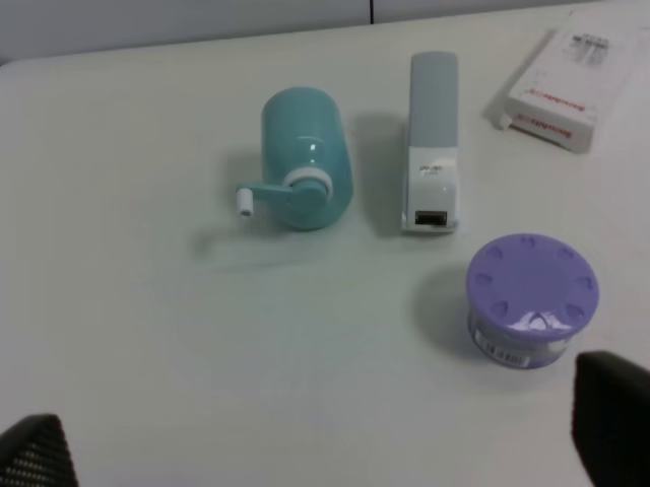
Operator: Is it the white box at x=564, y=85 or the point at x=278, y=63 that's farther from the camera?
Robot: the point at x=278, y=63
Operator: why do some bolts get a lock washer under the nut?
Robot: It helps keep the nut from working loose under vibration.
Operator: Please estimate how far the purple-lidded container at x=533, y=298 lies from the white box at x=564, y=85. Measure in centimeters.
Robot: 24.0 centimetres
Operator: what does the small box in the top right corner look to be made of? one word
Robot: Cardboard
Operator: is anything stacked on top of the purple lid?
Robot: No, nothing's on it.
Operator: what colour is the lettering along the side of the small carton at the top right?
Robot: Red lettering.
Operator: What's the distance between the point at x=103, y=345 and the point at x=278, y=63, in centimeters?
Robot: 33.1 centimetres
